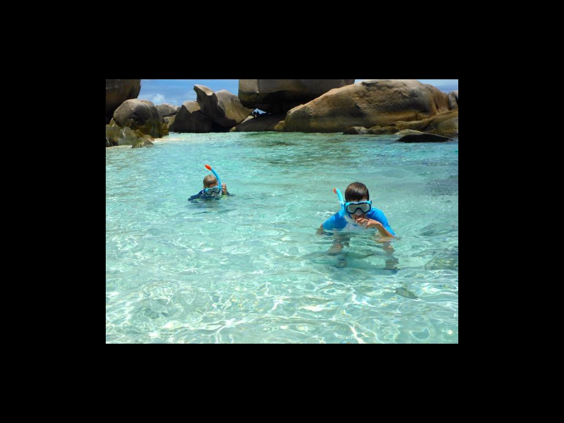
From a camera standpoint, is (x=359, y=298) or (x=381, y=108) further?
(x=381, y=108)

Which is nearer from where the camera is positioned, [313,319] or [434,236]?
[313,319]

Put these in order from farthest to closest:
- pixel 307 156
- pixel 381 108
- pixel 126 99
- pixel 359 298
pixel 126 99, pixel 381 108, pixel 307 156, pixel 359 298

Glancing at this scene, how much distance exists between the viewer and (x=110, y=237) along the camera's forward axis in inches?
206

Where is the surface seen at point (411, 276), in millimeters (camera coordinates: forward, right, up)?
(3928, 1059, -531)

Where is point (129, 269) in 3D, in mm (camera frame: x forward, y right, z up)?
(4230, -1350, -508)

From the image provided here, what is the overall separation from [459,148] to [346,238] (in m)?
2.97

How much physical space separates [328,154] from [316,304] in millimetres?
9715

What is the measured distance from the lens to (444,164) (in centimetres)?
1049

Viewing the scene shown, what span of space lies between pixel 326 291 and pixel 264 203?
3384mm

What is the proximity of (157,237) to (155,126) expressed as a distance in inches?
731

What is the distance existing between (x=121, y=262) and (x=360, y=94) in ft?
57.7

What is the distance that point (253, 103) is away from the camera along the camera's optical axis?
1065 inches

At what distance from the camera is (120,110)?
876 inches

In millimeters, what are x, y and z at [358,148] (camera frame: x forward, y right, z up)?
(13930, 2235, 1818)

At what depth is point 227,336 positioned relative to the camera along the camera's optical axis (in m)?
3.03

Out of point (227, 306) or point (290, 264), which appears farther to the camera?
point (290, 264)

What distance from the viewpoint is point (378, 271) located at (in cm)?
403

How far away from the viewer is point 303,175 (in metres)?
9.32

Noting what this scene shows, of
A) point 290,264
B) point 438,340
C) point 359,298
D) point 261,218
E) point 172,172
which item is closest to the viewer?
point 438,340

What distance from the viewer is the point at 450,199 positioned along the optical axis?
678 centimetres

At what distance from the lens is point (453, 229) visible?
525 cm

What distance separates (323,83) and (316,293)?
22796 mm
